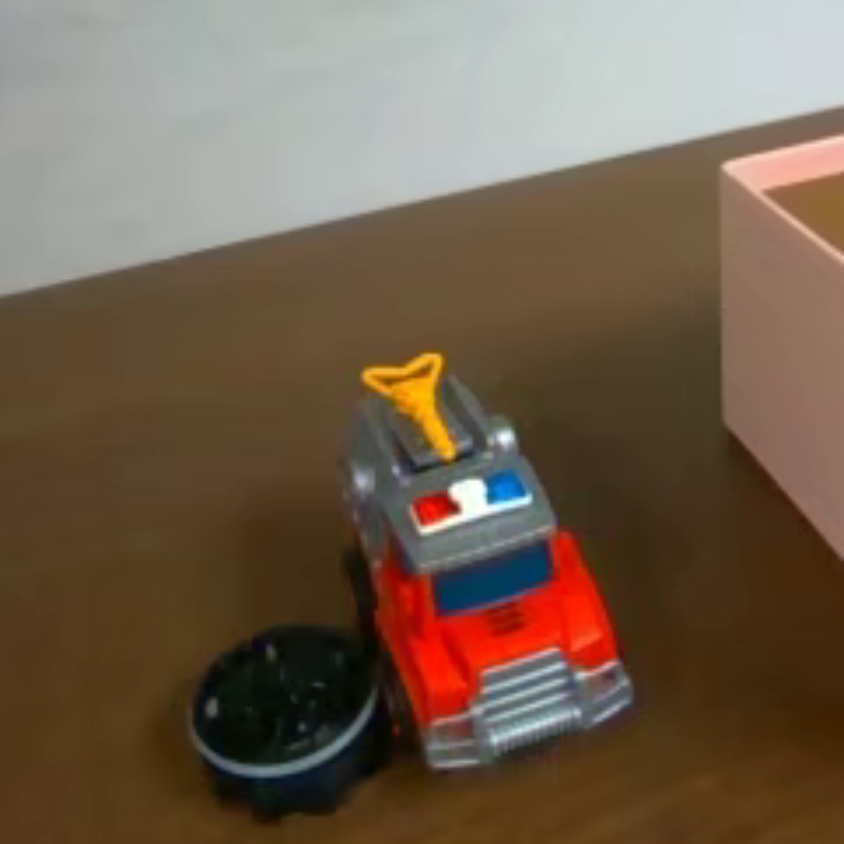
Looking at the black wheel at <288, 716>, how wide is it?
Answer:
5.2 centimetres
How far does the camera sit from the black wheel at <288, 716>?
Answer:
30.3 centimetres
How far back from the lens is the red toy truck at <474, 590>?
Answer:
28.6 centimetres
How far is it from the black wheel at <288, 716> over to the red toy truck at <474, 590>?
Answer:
6.3 centimetres
